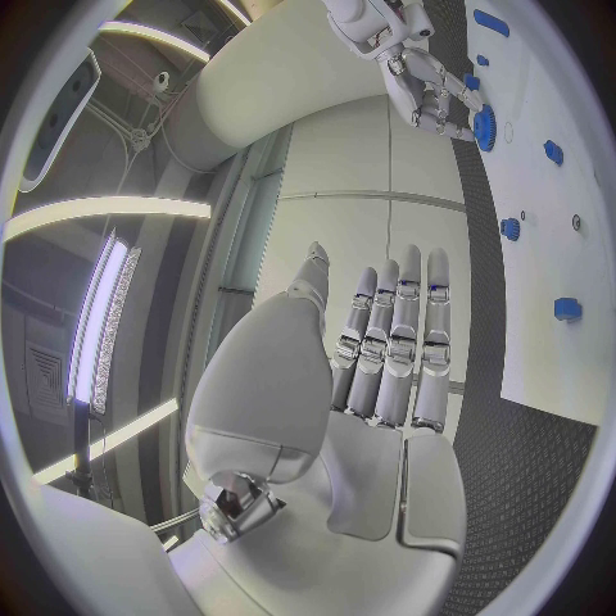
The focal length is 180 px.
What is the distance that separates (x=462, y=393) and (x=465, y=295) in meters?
0.315

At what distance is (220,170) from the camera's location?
4.639 feet

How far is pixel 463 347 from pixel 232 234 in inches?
69.98

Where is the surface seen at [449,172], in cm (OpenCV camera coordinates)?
(67.0, -52.9, 58.7)

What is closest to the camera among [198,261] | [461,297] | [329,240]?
[461,297]

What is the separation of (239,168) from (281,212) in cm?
97.7

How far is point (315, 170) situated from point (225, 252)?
1006mm

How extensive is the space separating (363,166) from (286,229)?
0.489 metres

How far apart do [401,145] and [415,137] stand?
0.102 m

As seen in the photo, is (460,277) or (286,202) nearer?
(460,277)

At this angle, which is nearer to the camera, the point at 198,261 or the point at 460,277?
the point at 460,277

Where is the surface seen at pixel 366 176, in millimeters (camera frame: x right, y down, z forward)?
(275, -529, 754)

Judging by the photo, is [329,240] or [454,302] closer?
[454,302]

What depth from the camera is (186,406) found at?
47.52 inches

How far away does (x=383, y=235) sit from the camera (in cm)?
69.9

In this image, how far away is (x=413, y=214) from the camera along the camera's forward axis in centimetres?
65.4

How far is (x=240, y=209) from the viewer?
150.5 centimetres

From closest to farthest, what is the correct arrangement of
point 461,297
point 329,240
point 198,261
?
point 461,297
point 329,240
point 198,261

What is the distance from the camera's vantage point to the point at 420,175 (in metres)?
0.649

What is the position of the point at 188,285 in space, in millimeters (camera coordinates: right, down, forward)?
(-1039, -161, 1266)

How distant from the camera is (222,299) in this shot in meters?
1.495

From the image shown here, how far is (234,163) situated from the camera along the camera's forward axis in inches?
53.56

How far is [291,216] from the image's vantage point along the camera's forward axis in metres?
0.900
